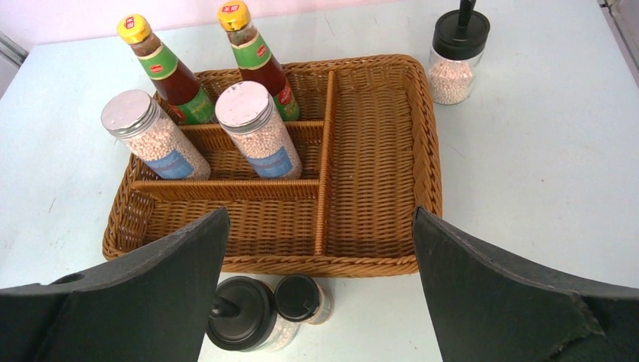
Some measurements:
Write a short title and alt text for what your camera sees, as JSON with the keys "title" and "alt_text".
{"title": "Sorting jars and bottles into a basket", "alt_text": "A brown divided basket on a white table holds two sauce bottles with yellow caps and two jars of small pale pellets, with more black-lidded containers outside it and dark gripper fingers in the foreground."}

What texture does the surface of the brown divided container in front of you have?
Woven, like wicker

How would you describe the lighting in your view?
Bright and fairly even

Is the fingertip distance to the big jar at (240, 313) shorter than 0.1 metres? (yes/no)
No

